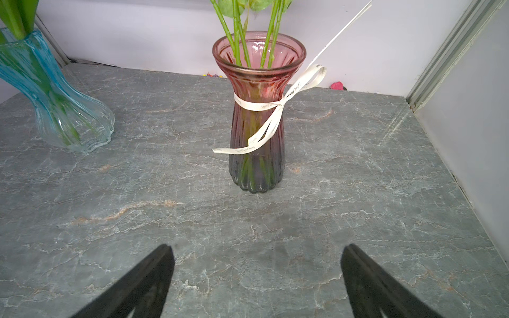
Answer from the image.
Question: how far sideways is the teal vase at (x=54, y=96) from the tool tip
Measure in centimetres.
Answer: Left by 35.1 cm.

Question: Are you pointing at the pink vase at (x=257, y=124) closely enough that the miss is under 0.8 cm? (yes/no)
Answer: No.

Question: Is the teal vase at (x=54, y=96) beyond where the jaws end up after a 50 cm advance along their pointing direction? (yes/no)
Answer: No.

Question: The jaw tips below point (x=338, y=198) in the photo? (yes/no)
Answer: Yes.

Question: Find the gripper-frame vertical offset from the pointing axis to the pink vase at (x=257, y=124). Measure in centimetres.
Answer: Up by 2.1 cm.

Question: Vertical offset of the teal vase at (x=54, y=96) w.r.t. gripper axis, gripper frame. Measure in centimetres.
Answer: Up by 3.4 cm.

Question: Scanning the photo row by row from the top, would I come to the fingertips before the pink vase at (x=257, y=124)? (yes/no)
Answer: No.

